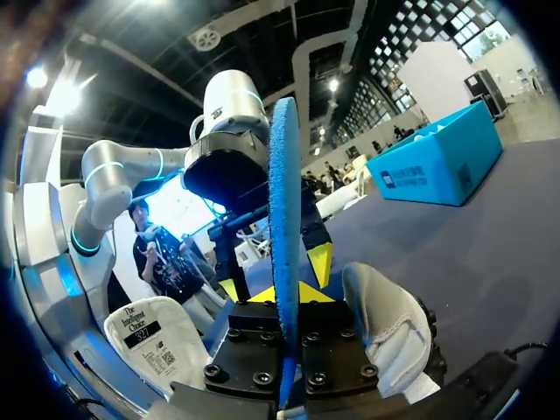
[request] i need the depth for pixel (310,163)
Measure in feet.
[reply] I'd estimate 23.1 ft.
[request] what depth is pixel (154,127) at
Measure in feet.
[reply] Its depth is about 12.6 ft.
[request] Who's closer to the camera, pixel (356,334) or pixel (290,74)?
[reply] Pixel (356,334) is in front.
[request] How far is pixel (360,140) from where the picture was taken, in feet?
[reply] The camera is 21.6 ft from pixel (360,140).
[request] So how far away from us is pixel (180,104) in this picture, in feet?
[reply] 12.5 ft or so.
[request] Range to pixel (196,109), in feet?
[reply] Estimated at 14.2 ft.
